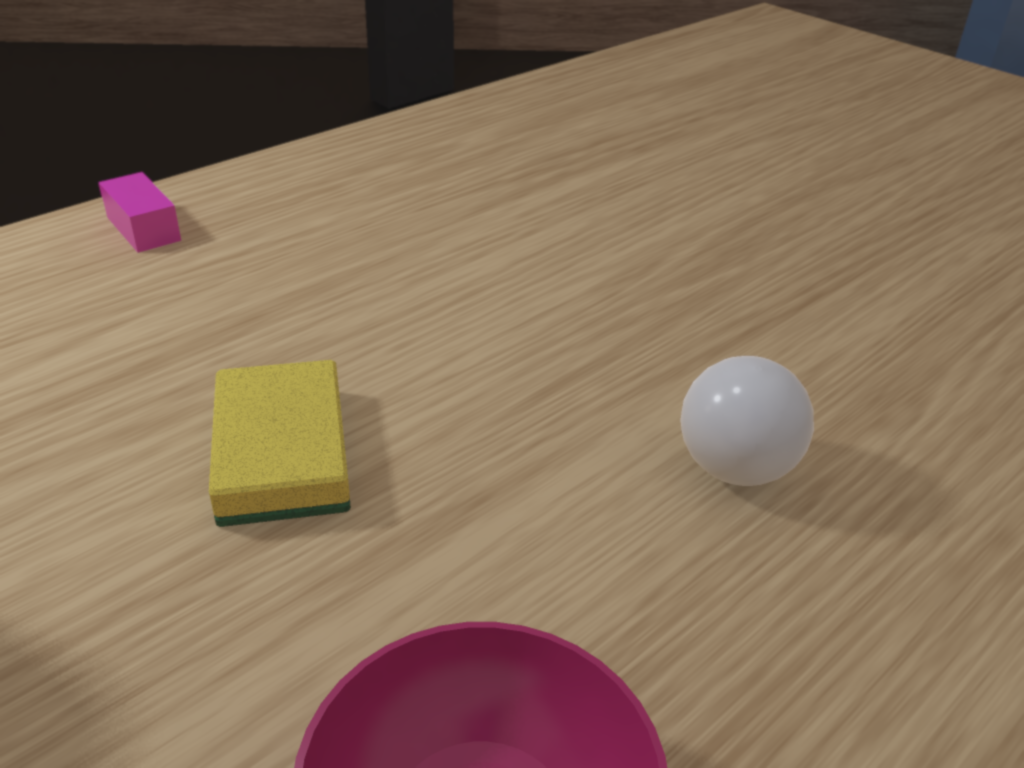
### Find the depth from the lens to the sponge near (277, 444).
487mm.

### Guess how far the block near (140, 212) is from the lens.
667mm.

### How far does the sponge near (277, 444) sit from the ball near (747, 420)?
232mm.

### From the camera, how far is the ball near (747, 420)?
468mm.

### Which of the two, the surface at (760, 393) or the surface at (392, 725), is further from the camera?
The surface at (760, 393).

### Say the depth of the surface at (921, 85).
1002mm.

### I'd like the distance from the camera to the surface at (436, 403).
556mm.

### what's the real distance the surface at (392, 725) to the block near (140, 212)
439mm.

